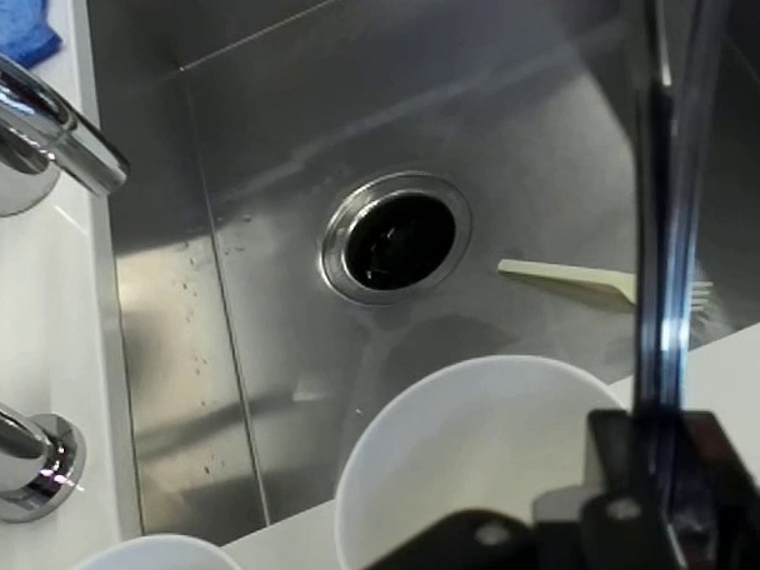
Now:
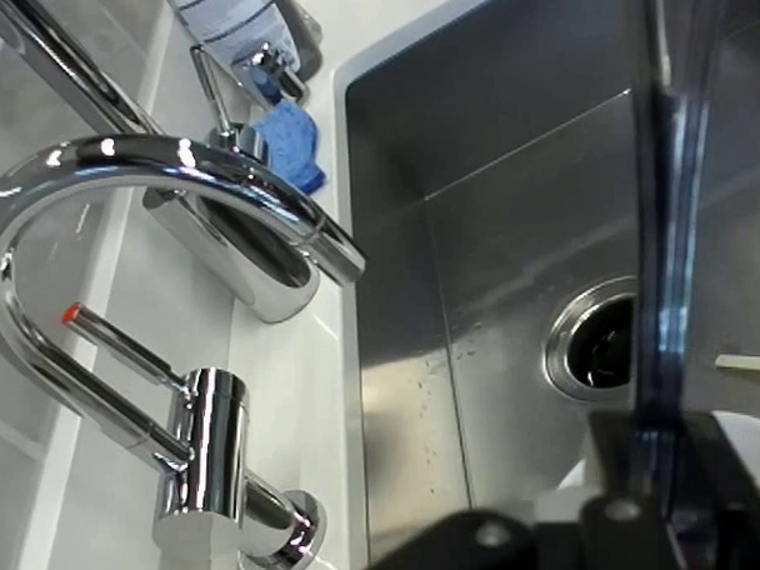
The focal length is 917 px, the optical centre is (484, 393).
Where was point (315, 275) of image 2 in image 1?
[59, 170]
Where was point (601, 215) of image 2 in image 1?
[377, 101]
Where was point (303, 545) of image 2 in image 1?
[59, 475]
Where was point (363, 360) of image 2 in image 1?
[117, 258]
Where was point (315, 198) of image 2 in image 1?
[52, 74]
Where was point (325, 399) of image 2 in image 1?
[76, 308]
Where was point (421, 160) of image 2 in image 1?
[175, 24]
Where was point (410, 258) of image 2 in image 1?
[166, 137]
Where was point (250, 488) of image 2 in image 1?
out of view
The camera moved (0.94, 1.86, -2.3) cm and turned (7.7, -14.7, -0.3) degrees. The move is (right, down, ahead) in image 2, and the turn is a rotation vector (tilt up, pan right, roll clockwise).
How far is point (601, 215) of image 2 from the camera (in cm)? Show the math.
Match in image 1: (377, 101)
Lens distortion: small
With the camera's turn undone = (377, 101) rotated by (-7.7, 14.7, 0.3) degrees = (615, 232)
Parallax in y = 232 - 215 = 17 px
Pixels from centre = 232 - 393 = -161 px
Depth = (focal length * move down - pixels from centre * move ahead) / parallax = (917 * 1.86 - (-161) * (-2.3)) / 17 = (1705.62 - 370.3) / 17 = 1335.32 / 17 = 78.5 cm
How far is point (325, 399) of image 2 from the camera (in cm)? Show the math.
Match in image 1: (76, 308)
Lens distortion: small
With the camera's turn undone = (76, 308) rotated by (-7.7, 14.7, 0.3) degrees = (335, 432)
Parallax in y = 432 - 399 = 33 px
Pixels from centre = 432 - 393 = 39 px
Depth = (focal length * move down - pixels from centre * move ahead) / parallax = (917 * 1.86 - 39 * (-2.3)) / 33 = (1705.62 - (-89.7)) / 33 = 1795.32 / 33 = 54.4 cm
